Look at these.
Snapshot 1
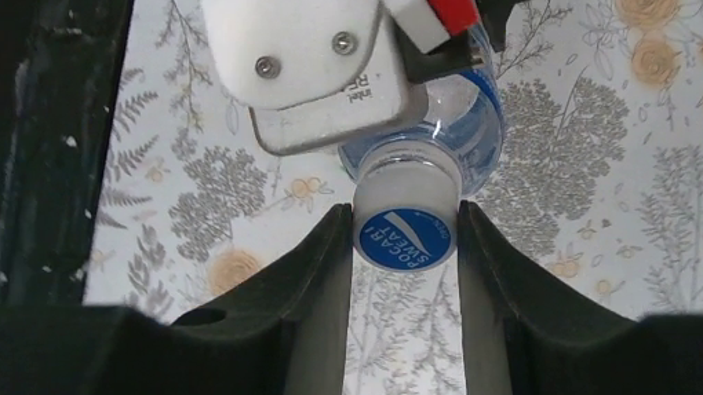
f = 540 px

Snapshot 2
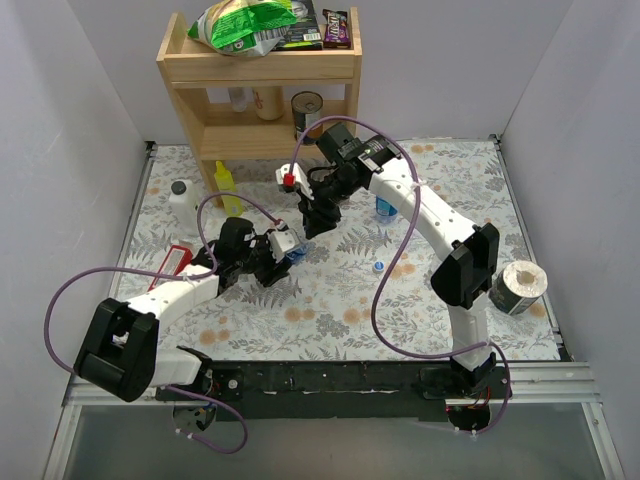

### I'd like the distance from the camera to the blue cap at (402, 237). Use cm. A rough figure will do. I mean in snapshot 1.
14

